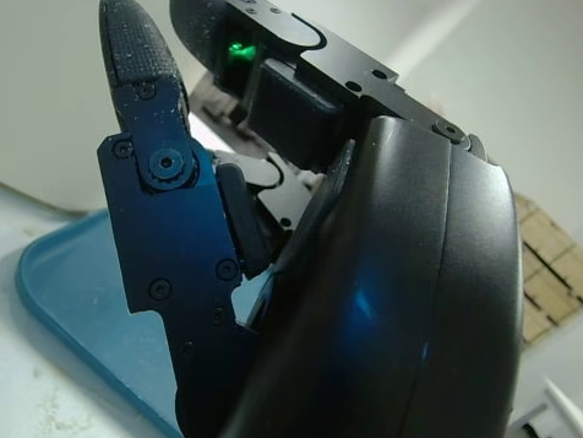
distance from camera to pixel (110, 269) (inches): 9.1
pixel (30, 376) z-depth (inches): 6.2
nearer item, pixel (507, 87) vs pixel (9, 182): pixel (9, 182)
measured distance pixel (9, 182) to pixel (110, 269) (inches): 3.6
direct distance pixel (102, 336)–pixel (30, 376) (inches): 1.6
real distance pixel (480, 107) to pixel (507, 87) (inches): 8.4
pixel (382, 0) camera distance (inches): 111.9
pixel (102, 336) vs pixel (480, 107) farther: pixel (480, 107)
